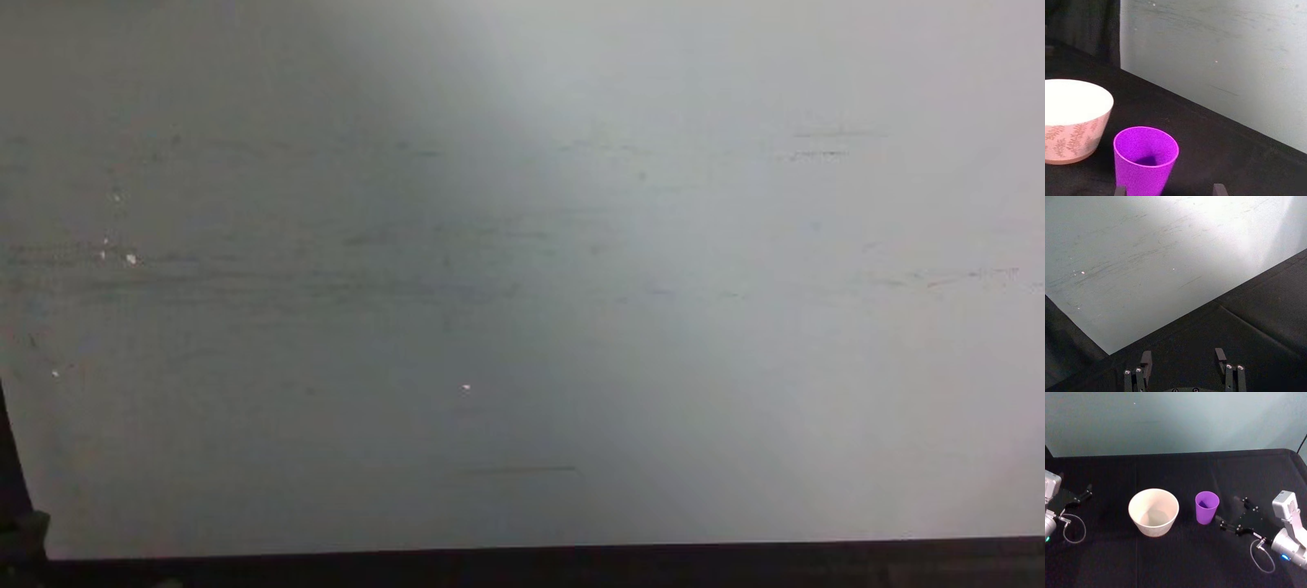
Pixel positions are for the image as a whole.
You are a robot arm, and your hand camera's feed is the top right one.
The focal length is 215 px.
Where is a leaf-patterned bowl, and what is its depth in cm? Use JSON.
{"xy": [1058, 118], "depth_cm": 33.7}
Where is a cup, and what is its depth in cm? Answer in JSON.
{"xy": [1145, 168], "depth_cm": 18.9}
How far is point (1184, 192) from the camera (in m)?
0.27
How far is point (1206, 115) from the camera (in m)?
0.47
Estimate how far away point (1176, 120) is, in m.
0.43
